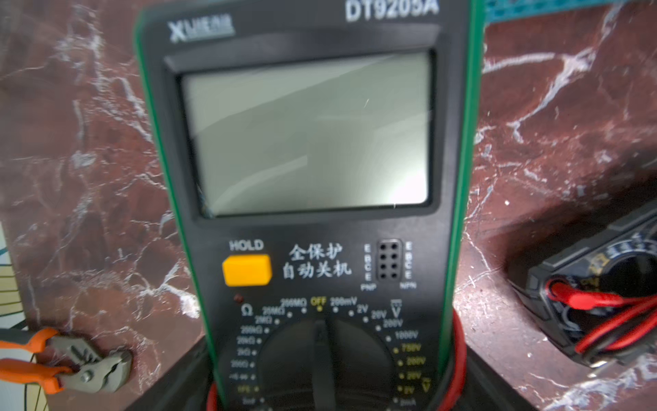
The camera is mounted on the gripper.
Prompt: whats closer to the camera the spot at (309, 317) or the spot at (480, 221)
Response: the spot at (309, 317)

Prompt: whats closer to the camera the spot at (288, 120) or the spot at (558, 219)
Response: the spot at (288, 120)

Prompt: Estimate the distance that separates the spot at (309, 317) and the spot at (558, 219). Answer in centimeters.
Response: 18.9 centimetres

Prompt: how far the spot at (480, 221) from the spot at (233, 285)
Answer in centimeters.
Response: 17.2 centimetres

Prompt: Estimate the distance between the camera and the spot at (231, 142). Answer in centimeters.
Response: 6.1 centimetres

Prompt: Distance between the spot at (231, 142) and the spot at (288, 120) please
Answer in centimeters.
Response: 1.6 centimetres

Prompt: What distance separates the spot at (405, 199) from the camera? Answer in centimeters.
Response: 6.1 centimetres

